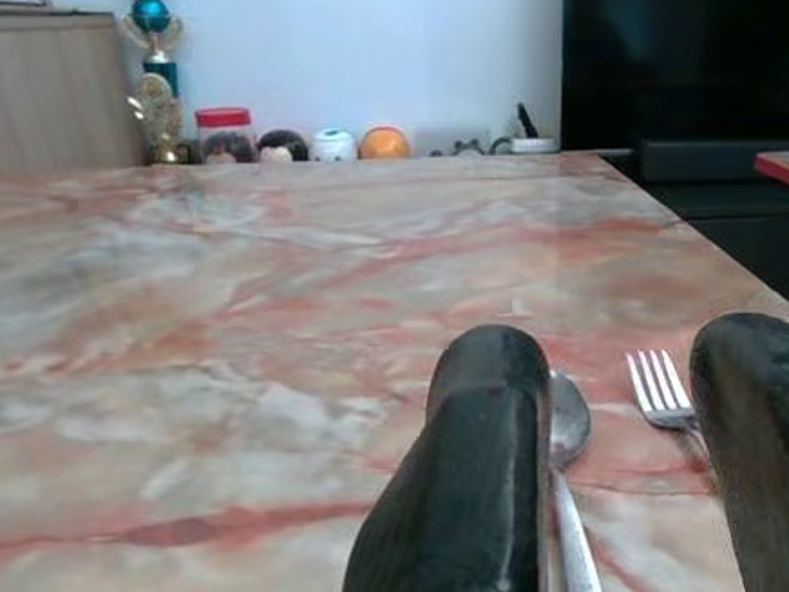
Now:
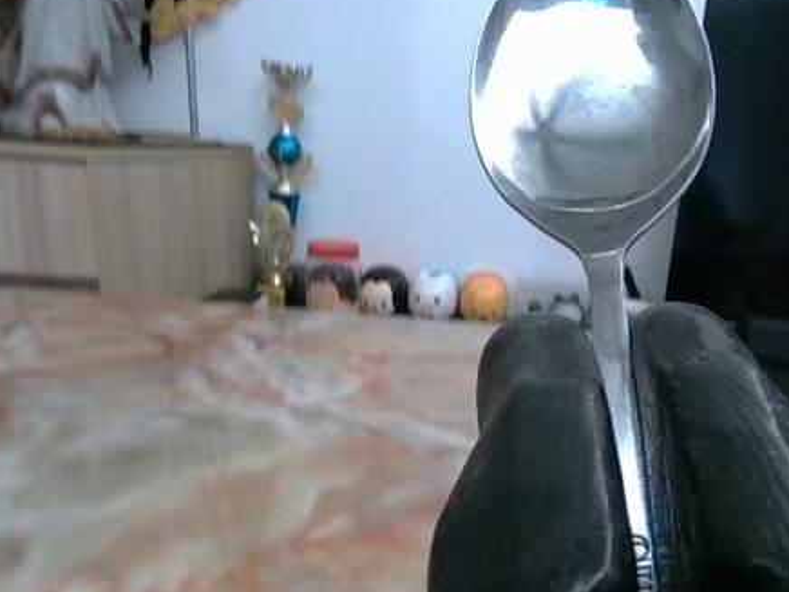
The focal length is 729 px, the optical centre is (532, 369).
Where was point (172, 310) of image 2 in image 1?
[67, 175]
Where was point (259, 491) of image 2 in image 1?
[182, 288]
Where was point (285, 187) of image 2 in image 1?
[158, 55]
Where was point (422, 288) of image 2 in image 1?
[321, 148]
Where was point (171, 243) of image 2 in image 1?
[49, 121]
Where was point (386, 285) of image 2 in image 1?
[284, 149]
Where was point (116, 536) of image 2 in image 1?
[62, 326]
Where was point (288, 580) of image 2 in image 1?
[217, 335]
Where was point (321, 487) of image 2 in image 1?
[238, 280]
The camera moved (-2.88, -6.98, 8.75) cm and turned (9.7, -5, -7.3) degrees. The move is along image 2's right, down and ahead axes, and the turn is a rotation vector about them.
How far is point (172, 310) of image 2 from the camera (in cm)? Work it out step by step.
Match in image 1: (67, 175)
Lens distortion: small
With the camera's turn undone = (67, 175) rotated by (-9.7, 5, 7.3) degrees = (184, 260)
Disparity in y = 260 - 310 = -50 px
Pixels from centre = 260 - 369 = -109 px
Depth = (focal length · move down - pixels from centre · move ahead) / disparity = (729 · (-6.98) - (-109) · 8.75) / (-50) = (-5088.42 - (-953.75)) / (-50) = -4134.67 / (-50) = 82.7 cm
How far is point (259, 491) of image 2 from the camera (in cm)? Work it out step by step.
Match in image 1: (182, 288)
Lens distortion: small
With the camera's turn undone = (182, 288) rotated by (-9.7, 5, 7.3) degrees = (265, 374)
Disparity in y = 374 - 491 = -117 px
Pixels from centre = 374 - 369 = 5 px
Depth = (focal length · move down - pixels from centre · move ahead) / disparity = (729 · (-6.98) - 5 · 8.75) / (-117) = (-5088.42 - 43.75) / (-117) = -5132.17 / (-117) = 43.9 cm
